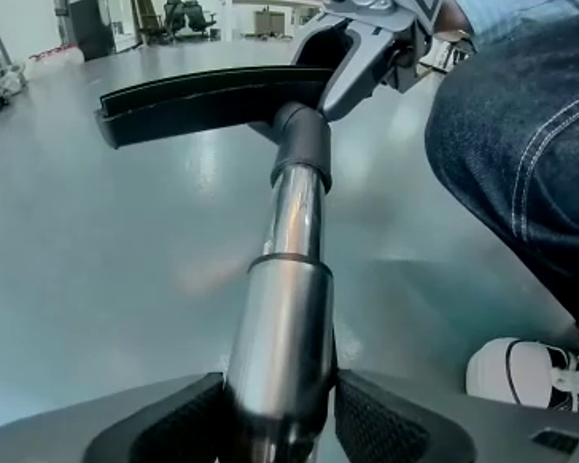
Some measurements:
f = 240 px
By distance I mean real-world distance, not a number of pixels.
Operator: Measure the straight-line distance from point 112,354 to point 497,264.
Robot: It comes to 46.6 cm.
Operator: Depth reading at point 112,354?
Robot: Roughly 15.2 cm.
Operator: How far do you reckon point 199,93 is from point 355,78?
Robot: I'd say 12.3 cm.
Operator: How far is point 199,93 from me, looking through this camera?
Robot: About 14.9 cm.
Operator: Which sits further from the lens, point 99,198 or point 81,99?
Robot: Point 81,99 is farther.
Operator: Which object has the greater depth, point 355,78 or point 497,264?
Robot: Point 497,264 is farther.
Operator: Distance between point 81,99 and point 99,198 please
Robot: Around 73.6 cm, point to point.
